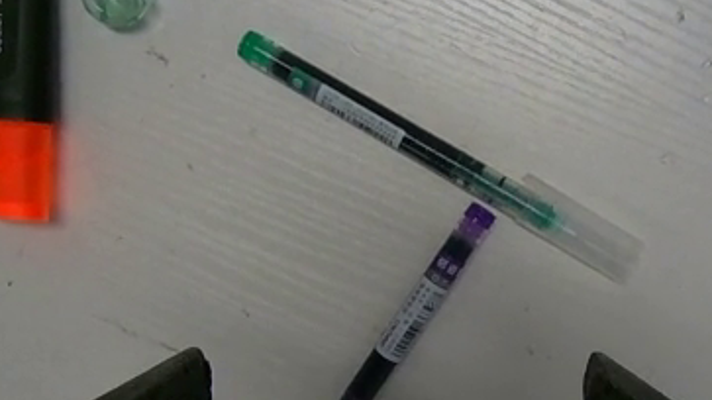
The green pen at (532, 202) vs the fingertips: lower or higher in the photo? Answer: Higher.
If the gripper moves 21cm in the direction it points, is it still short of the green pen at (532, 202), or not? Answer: Nope.
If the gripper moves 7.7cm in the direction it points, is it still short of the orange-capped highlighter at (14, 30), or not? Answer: Yep.
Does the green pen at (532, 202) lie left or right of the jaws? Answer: Right.
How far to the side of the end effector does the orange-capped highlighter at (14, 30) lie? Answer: Left 4.8in.
